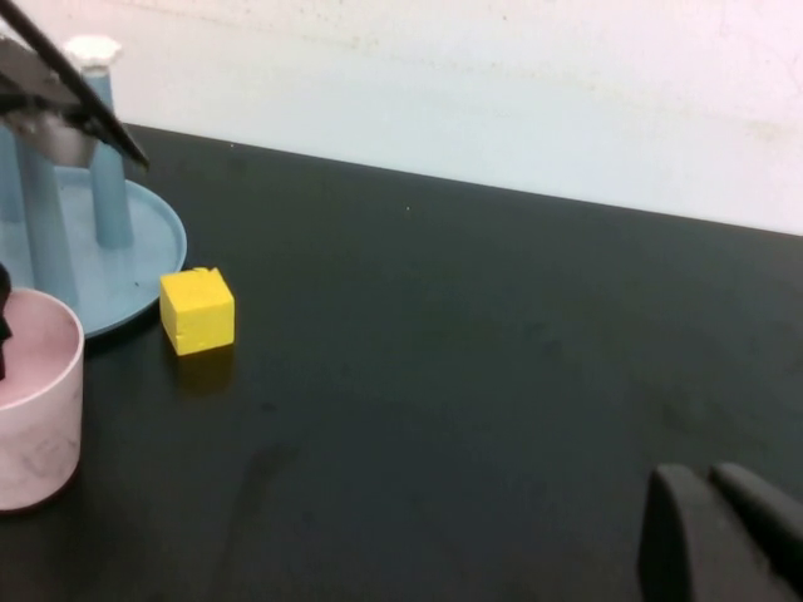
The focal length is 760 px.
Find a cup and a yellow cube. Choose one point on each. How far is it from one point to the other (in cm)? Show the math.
Cup: at (43, 350), depth ~ 28.0 cm
Yellow cube: at (196, 301), depth ~ 33.2 cm
Difference in the image plane ~ 4.6 cm
Depth difference = 33.2 - 28.0 = 5.2 cm
Distance = sqrt(difference in the image plane**2 + depth difference**2) = sqrt(4.6**2 + 5.2**2) = 6.9 cm
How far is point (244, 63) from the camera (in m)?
0.459
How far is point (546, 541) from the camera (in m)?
0.293
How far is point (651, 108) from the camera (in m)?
0.461
